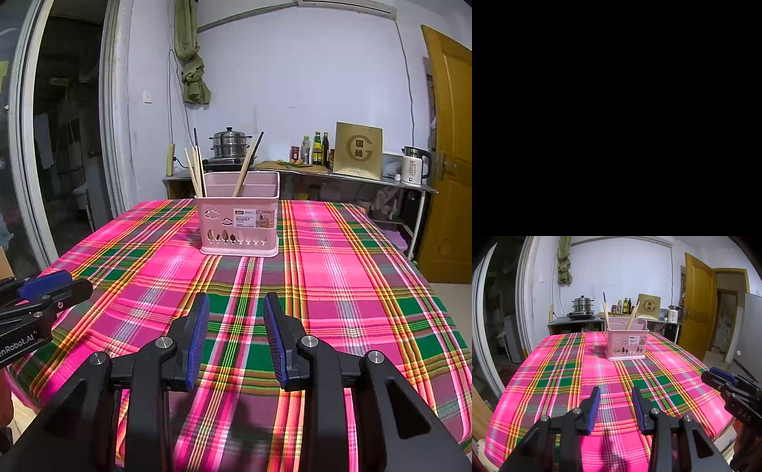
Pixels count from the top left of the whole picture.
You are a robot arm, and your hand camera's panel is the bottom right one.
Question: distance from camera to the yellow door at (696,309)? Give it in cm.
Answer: 125.0 cm.

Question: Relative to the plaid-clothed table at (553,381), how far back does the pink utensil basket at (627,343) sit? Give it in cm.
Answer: 9.8 cm.

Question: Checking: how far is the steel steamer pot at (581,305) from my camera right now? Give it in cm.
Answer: 125.4 cm.

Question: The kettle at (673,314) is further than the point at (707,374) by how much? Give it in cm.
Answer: 111.4 cm.

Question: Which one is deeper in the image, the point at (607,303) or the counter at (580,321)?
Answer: The point at (607,303).

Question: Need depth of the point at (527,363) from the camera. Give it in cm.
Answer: 34.4 cm.

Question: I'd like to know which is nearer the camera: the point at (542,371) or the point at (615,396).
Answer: The point at (615,396).

